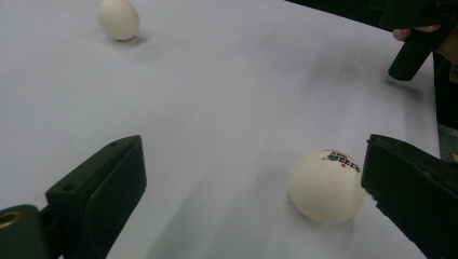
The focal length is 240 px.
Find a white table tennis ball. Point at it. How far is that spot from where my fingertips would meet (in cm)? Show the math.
Where the fingertips would meet: at (249, 145), depth ≈ 11.4 cm
White table tennis ball: at (326, 191), depth ≈ 11.5 cm
Ahead = object depth − fingertip depth = 11.5 − 11.4 = 0.1 cm
Right of the fingertips ≈ 3.8 cm
Down from the fingertips ≈ 2.3 cm
Distance = √(ahead² + right² + down²) = √(0.1² + 3.8² + 2.3²) = 4.4 cm
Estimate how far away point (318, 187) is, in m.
0.12
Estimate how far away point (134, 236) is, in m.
0.12
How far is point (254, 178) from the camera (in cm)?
15.3
